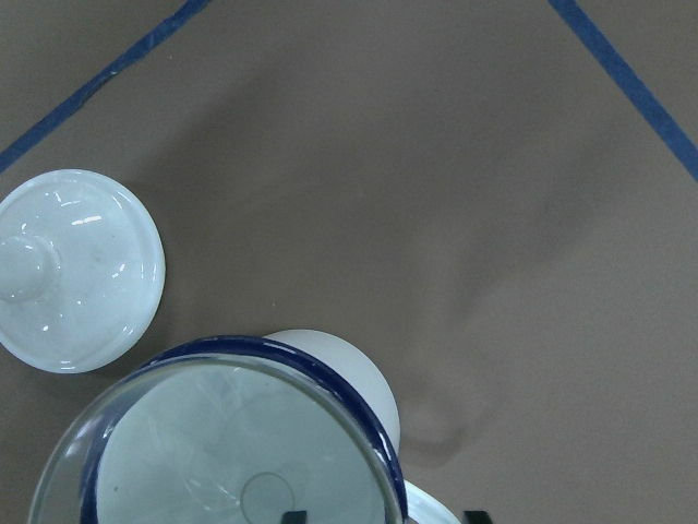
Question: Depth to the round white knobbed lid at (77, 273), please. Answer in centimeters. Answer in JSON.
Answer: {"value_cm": 25.5}

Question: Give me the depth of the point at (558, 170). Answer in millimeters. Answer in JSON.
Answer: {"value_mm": 250}

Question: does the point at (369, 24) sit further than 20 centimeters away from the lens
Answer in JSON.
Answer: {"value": true}

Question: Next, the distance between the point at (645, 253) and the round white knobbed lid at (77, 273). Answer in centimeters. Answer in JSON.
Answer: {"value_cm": 26.8}

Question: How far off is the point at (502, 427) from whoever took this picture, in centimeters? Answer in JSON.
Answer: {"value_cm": 24.9}

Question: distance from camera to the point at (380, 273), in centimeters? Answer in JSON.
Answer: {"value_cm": 25.9}

